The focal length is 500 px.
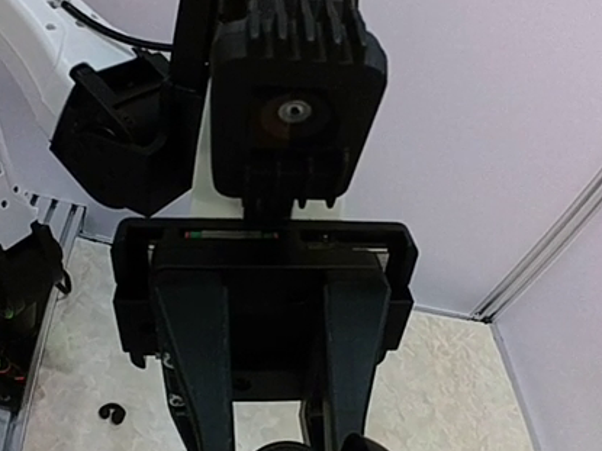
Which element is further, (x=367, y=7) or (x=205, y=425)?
(x=367, y=7)

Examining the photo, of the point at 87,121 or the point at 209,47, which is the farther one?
the point at 87,121

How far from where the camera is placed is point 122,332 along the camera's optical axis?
0.17 m

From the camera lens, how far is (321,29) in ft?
0.31

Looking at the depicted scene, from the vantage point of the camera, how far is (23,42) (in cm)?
23.9

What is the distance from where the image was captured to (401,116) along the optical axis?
606mm

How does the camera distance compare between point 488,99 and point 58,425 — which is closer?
point 58,425

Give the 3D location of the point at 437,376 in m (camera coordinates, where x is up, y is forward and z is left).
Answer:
(-0.225, 0.700, -0.205)

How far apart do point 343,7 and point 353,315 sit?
0.263ft

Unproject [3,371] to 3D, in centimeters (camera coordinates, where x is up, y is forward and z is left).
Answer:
(-13.9, 40.1, 28.5)

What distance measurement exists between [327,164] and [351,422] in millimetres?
64

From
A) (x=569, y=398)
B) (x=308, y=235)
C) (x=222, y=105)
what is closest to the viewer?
(x=222, y=105)

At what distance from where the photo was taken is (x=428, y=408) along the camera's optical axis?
0.65 m

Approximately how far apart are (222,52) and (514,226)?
2.516 feet

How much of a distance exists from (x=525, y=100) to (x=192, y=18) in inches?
21.21

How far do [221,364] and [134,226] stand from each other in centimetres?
5.8

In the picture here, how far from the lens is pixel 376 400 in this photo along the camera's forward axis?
61.9 cm

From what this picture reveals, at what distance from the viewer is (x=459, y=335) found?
31.15 inches

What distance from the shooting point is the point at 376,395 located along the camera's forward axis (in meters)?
0.63

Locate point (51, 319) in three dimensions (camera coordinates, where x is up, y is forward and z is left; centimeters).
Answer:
(-10.6, 50.8, 28.4)

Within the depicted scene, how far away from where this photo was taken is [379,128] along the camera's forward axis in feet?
2.01

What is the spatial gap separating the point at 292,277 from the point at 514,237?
730 millimetres

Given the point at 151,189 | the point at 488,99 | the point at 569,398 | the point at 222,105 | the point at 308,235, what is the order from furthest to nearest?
the point at 569,398 > the point at 488,99 > the point at 151,189 > the point at 308,235 > the point at 222,105
